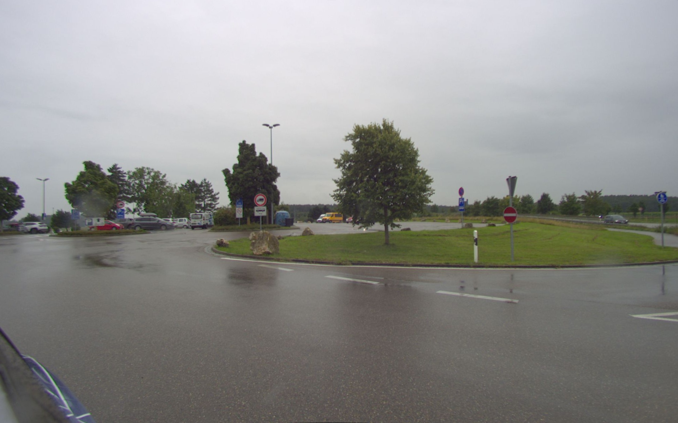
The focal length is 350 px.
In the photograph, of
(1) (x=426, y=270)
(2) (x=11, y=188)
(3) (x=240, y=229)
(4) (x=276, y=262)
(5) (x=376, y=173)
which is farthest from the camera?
(2) (x=11, y=188)

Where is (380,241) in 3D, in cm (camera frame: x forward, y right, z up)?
(1806, 240, -155)

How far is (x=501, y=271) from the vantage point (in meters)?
10.4

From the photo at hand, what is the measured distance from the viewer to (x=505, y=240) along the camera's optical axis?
19840mm

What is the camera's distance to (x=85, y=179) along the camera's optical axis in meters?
31.2

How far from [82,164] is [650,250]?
41531 millimetres

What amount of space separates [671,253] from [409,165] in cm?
1243

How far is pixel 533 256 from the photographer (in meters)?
14.5

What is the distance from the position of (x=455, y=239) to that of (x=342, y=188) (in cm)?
771

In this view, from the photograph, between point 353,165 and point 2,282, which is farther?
point 353,165

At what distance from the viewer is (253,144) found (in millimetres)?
31946

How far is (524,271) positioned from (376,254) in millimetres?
5468

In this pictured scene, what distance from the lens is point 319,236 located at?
2018cm

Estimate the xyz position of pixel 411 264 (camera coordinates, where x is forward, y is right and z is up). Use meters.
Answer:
(11.22, 2.49, -1.68)

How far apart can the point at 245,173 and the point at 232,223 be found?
7085 mm

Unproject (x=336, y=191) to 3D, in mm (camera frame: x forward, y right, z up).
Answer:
(15606, 119, 822)

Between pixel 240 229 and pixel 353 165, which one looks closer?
pixel 353 165

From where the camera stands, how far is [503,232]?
22880 millimetres

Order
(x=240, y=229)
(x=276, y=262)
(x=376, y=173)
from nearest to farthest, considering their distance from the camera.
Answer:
(x=276, y=262)
(x=376, y=173)
(x=240, y=229)

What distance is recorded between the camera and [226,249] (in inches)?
592

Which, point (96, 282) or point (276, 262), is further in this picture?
point (276, 262)

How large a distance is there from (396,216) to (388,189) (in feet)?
4.29

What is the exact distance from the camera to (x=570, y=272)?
10.5 metres
